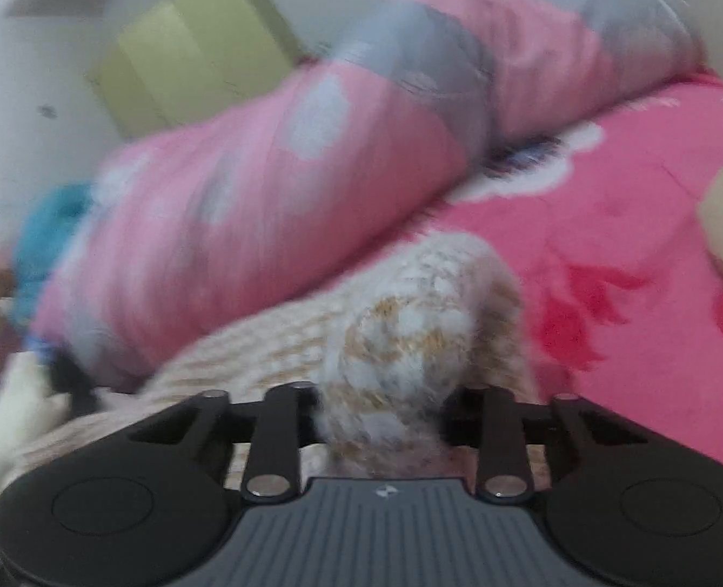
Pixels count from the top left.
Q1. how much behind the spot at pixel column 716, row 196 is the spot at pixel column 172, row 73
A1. The spot at pixel column 172, row 73 is farther by 166.6cm.

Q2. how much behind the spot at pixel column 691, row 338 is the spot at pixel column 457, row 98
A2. The spot at pixel column 457, row 98 is farther by 26.1cm.

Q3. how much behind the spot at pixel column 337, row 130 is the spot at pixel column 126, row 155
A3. The spot at pixel column 126, row 155 is farther by 38.9cm.

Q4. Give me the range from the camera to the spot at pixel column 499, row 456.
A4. The depth is 6.6cm.

